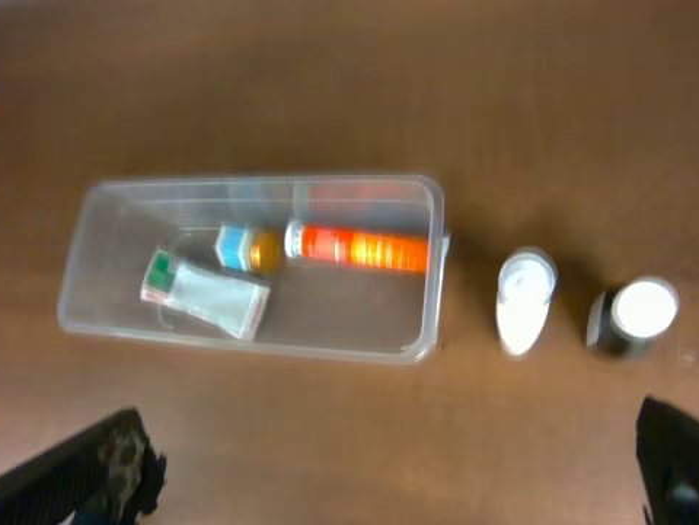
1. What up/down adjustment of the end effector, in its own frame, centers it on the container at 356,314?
Move 0.149 meters down.
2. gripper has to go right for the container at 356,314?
nope
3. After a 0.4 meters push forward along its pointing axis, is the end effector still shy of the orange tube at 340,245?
nope
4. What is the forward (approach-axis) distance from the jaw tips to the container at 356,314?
The container at 356,314 is 0.296 meters ahead.
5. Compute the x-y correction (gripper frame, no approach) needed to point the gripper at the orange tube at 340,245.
It's 0.031 meters left and 0.088 meters down.
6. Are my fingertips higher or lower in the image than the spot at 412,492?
The fingertips are higher in the image.
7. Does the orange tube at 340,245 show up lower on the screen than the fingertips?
Nope.
